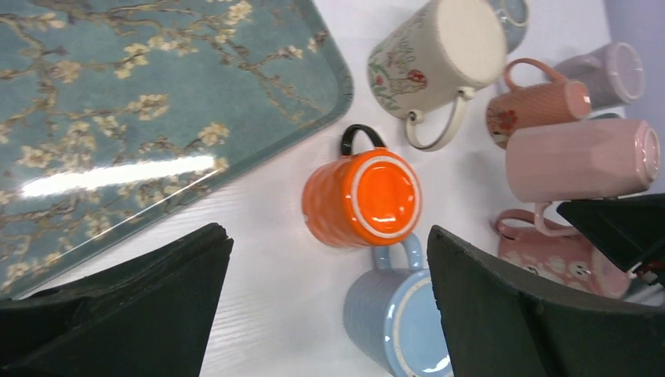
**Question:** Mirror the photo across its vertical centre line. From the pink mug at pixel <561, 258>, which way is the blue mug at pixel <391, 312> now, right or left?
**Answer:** Right

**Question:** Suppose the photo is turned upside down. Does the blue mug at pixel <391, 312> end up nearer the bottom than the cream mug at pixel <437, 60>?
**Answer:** No

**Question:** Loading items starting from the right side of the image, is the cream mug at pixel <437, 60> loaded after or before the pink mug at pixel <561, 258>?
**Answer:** After

